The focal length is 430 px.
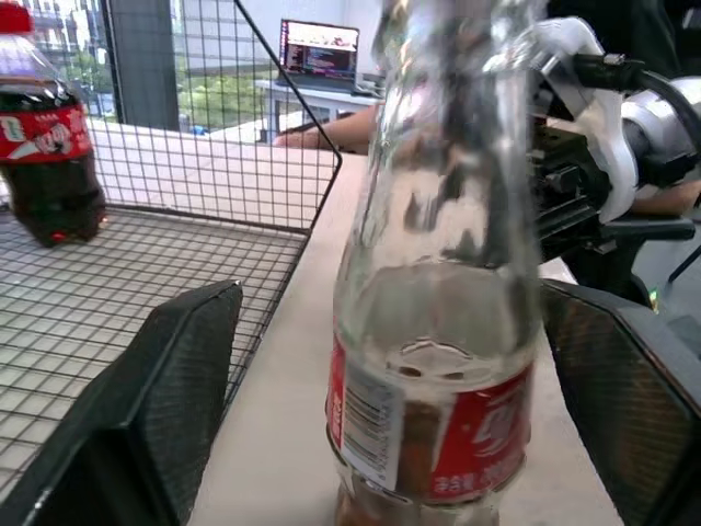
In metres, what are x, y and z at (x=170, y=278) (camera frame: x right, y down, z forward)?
(-0.121, 0.010, 0.291)

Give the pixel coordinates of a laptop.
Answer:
[319, 52]

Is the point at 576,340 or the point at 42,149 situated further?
the point at 42,149

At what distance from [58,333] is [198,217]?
16.3cm

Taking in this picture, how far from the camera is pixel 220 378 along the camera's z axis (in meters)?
0.076

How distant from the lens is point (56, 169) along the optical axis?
292mm

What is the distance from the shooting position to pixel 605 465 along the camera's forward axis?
6.7 centimetres

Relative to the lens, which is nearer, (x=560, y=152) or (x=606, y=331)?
(x=606, y=331)

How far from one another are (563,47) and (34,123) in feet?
1.007

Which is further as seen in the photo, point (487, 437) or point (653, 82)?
point (653, 82)

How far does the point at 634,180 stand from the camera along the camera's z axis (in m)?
0.228

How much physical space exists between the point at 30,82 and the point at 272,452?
0.899 ft

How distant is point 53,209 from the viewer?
0.988 feet

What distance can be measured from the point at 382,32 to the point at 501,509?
0.557 feet

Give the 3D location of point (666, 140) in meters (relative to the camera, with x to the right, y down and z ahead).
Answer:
(0.186, -0.073, 0.251)

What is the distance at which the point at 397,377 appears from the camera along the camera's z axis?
97 mm

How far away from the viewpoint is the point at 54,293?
0.869 feet

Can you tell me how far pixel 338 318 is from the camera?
0.103m
